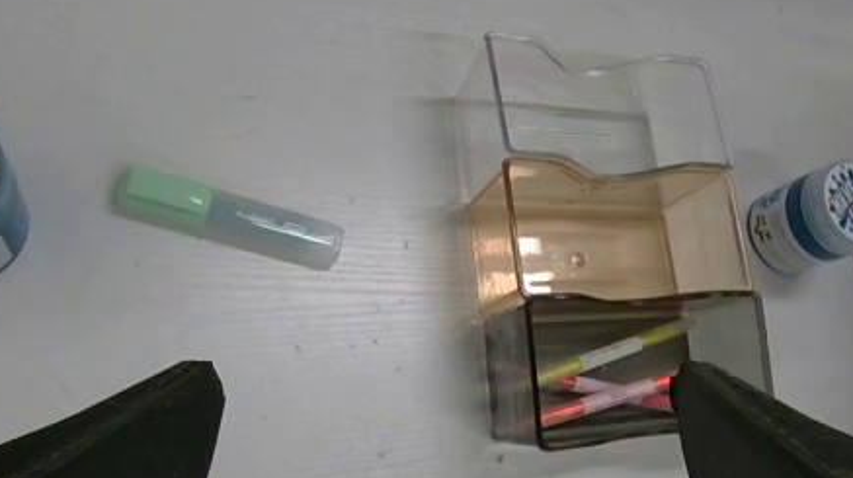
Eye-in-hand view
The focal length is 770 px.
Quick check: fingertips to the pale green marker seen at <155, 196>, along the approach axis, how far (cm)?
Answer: 20.0 centimeters.
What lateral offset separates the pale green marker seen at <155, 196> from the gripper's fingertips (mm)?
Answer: Left: 156 millimeters.
